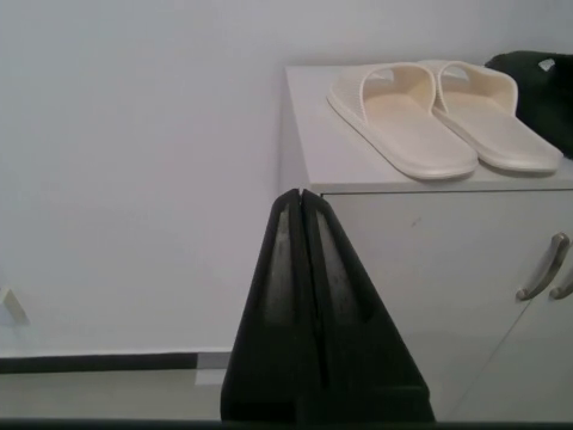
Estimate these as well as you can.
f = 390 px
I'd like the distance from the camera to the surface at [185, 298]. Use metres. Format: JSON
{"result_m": 0.683}
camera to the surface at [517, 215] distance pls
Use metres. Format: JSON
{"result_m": 0.306}
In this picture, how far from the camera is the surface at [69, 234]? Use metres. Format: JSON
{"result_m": 0.577}
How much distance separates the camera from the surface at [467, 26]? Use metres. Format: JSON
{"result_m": 0.463}
